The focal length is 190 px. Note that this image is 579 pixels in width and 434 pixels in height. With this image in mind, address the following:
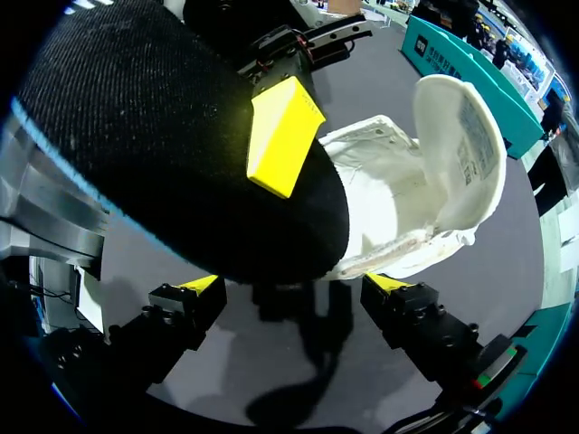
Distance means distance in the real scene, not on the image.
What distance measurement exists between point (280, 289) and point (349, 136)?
15.0 centimetres

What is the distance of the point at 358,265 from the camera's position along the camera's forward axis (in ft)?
0.324

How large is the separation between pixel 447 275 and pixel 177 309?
0.259m

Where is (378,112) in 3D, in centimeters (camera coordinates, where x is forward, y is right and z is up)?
(25.4, 13.4, 15.1)

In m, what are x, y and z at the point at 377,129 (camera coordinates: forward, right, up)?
(0.107, 0.054, 0.050)

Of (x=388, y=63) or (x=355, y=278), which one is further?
(x=388, y=63)

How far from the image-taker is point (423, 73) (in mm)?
298

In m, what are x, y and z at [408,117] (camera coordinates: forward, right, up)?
(0.250, 0.191, 0.151)

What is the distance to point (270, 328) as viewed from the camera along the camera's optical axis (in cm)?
16.3

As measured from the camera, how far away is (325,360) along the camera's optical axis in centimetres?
14.7

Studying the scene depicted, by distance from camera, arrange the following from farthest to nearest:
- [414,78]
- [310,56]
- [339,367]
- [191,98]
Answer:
[414,78] > [339,367] > [310,56] > [191,98]

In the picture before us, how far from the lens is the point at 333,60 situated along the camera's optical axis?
0.097m

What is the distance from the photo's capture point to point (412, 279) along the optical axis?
17.0cm

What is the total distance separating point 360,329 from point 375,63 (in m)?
0.497

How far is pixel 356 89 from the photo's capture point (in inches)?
10.87

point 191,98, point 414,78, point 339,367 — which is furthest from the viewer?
point 414,78

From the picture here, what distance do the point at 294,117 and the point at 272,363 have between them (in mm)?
211

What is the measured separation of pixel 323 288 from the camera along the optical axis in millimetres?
175

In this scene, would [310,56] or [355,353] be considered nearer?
[310,56]

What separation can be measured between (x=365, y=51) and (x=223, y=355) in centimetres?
64.4

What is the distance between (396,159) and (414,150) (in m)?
0.019

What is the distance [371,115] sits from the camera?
0.824 feet
